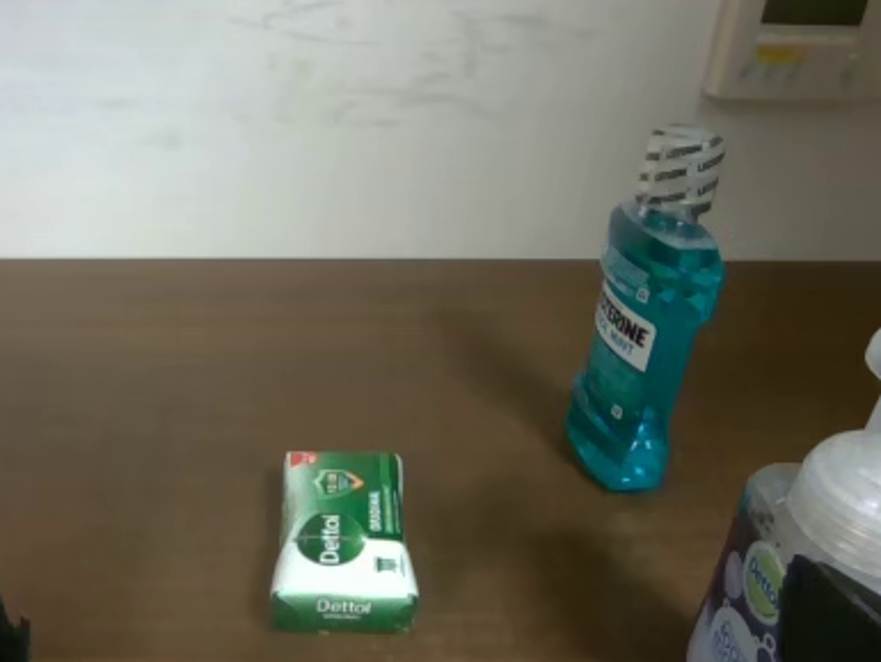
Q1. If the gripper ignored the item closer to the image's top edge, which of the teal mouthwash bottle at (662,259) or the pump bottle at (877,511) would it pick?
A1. the pump bottle

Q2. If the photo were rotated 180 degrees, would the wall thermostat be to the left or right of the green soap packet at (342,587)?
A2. left

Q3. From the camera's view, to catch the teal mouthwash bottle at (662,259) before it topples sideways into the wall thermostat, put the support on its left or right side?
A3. right

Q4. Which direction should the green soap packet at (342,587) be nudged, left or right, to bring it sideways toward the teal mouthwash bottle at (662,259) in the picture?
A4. right

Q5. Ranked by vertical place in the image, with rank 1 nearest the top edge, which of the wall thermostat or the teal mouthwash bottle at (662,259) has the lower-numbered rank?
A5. the wall thermostat

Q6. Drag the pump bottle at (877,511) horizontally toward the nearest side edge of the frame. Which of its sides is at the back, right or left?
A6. left

